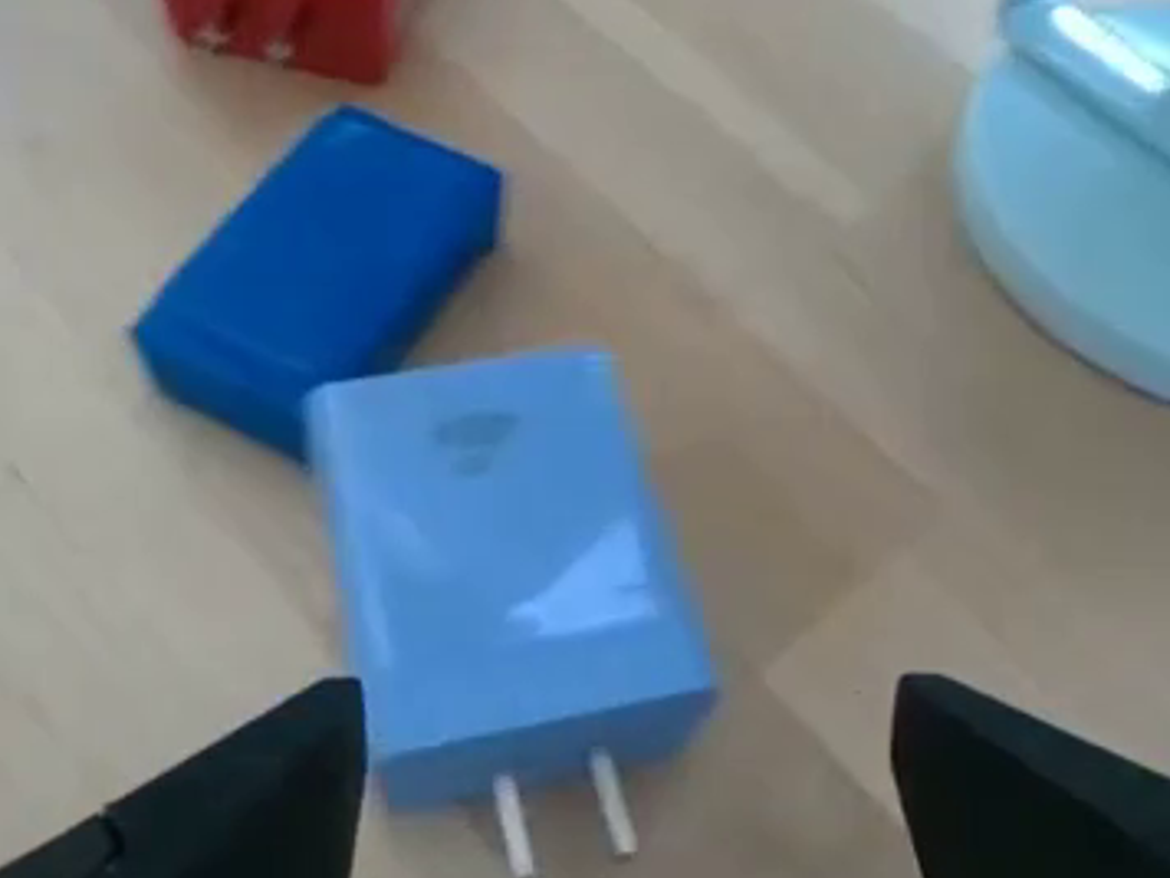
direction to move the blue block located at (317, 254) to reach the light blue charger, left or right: right
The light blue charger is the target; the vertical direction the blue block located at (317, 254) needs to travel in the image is down.
